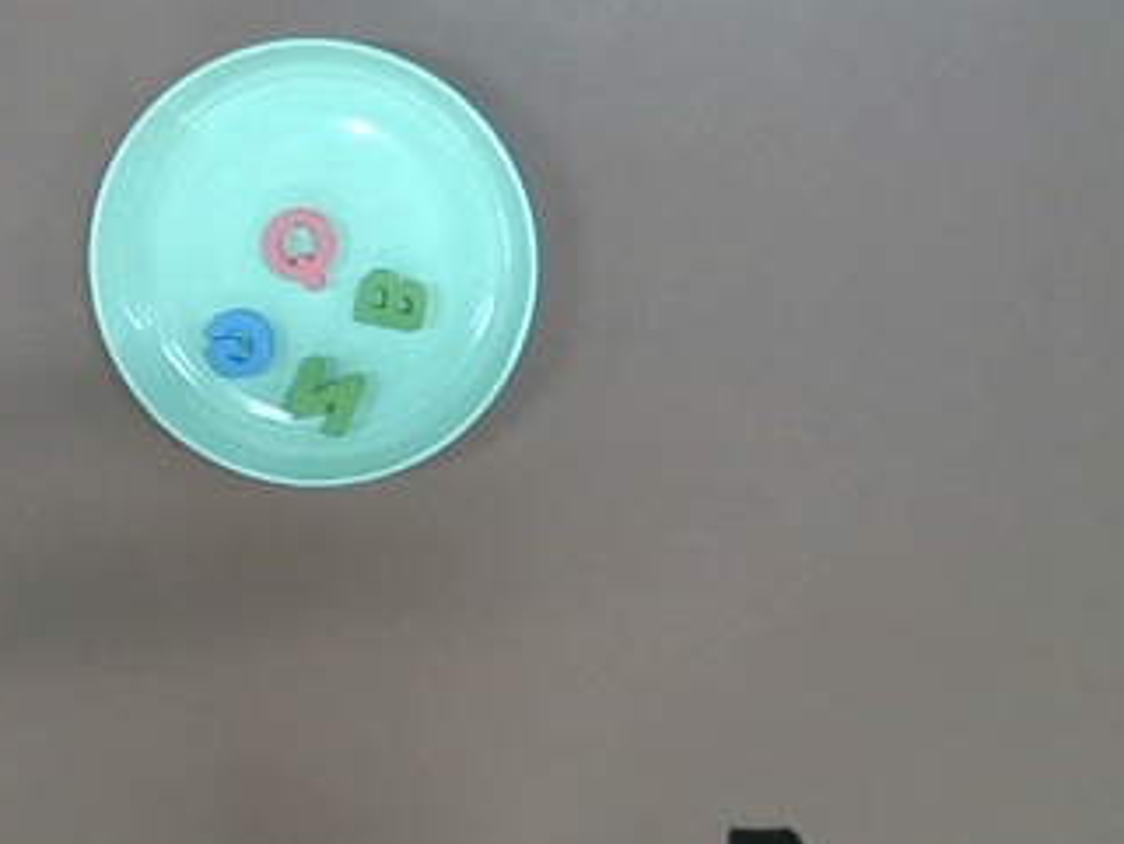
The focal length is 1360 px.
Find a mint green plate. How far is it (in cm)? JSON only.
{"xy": [313, 225], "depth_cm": 61.8}
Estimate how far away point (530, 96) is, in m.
0.605
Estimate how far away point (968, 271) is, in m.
0.612
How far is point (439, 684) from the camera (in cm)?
66.1
